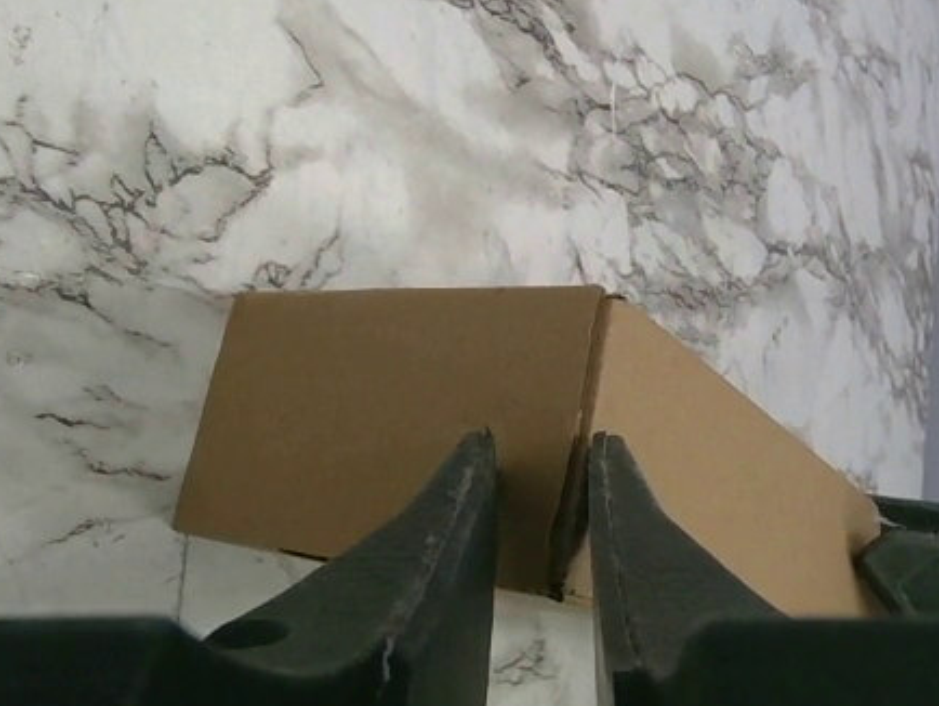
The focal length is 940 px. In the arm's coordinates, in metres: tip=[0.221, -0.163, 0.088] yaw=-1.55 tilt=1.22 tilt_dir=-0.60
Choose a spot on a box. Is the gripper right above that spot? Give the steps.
Box: at (364, 375)
Going straight down, the gripper lands at: (362, 437)
Gap right in the image ≈ 0.003 m
Gap up in the image ≈ 0.011 m
Image right, in the arm's axes = (cos(yaw), sin(yaw)) = (cos(-1.55), sin(-1.55)) = (0.021, -1.000)
Image up, in the arm's axes = (-sin(yaw), cos(yaw)) = (1.000, 0.021)
Move = gap right × image right + gap up × image up = 0.003 × (0.021, -1.000) + 0.011 × (1.000, 0.021) = (0.011, -0.003) m
Target = tip + move = (0.221, -0.163) + (0.011, -0.003) = (0.232, -0.166) m
Length of the move = √(0.011² + (-0.003)²) = 0.011 m
Lined up (within 0.02 m)? 0.011 < 0.02, so yes
